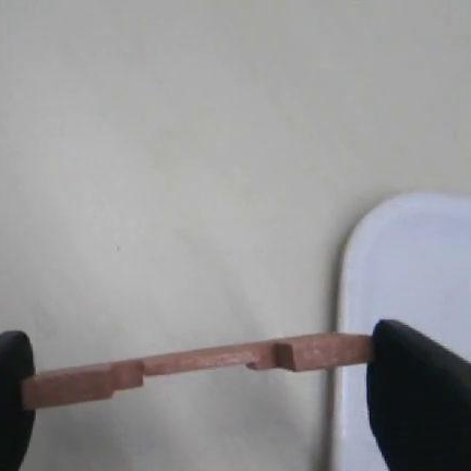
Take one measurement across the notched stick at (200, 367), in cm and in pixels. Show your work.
True size ≈ 7.2 cm
Edge pixels: (22, 392), (369, 344)
Apparent size = √((369 − 22)² + (392 − 344)²) = 350 px
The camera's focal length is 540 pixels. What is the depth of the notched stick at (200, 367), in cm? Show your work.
Depth = focal length × true size / apparent size = 540 × 7.2 / 350 = 11.1 cm
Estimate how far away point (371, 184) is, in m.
0.21
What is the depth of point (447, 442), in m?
0.09
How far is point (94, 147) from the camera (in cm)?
19.2
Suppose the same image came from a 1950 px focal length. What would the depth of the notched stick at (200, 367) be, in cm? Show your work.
Depth = focal length × true size / apparent size = 1950 × 7.2 / 350 = 40.1 cm
